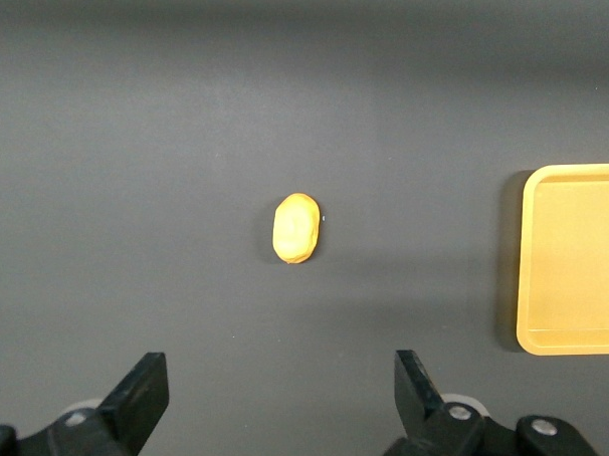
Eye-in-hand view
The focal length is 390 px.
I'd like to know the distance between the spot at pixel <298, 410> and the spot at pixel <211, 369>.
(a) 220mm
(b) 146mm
b

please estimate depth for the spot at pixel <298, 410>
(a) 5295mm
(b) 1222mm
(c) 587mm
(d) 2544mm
c

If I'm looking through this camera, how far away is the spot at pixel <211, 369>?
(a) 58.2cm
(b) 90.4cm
a

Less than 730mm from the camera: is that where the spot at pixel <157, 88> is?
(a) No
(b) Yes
b

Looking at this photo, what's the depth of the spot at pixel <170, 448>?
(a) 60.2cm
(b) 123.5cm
a

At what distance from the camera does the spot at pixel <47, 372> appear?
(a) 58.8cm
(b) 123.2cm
a

